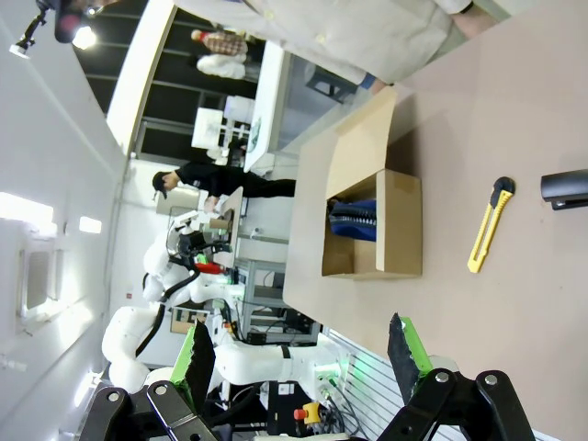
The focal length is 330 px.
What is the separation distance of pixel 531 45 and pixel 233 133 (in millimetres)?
5184

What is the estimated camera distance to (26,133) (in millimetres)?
1883

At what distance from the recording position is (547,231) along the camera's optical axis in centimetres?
33.9

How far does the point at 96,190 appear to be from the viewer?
419.5 cm

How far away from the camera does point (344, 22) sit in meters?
0.592

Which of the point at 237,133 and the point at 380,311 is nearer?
the point at 380,311

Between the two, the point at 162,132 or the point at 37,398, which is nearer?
the point at 37,398

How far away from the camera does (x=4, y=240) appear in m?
1.741

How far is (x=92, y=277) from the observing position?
436.6 cm

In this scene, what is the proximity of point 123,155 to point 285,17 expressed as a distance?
5912mm

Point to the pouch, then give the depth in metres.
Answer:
(356, 219), 0.643 metres

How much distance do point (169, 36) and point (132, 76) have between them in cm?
141.3

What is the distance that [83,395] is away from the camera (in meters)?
3.613

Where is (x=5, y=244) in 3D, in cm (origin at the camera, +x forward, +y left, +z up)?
(177.1, 206.8, -11.6)

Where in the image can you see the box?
(398, 228)

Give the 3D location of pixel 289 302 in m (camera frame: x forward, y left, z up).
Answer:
(1.169, 0.013, -0.261)

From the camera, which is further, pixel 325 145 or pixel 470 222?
pixel 325 145

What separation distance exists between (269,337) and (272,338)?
0.074ft

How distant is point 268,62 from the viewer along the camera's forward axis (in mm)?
2229
